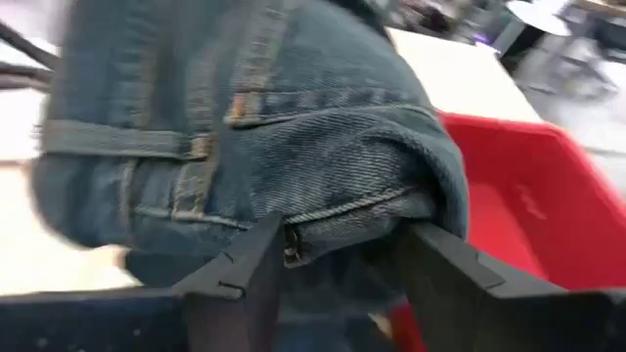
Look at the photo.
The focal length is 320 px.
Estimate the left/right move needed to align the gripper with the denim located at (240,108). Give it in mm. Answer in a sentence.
The lateral offset of the denim located at (240,108) from the gripper fingertips is 36 mm left.

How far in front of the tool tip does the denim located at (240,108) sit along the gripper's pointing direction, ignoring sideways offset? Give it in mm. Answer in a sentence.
The denim located at (240,108) lies ahead of the gripper tips, along the gripper axis, by 19 mm.

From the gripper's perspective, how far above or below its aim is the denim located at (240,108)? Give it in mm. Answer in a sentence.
The up/down move of the end effector in its own frame that lines it up with the denim located at (240,108) is 39 mm up.

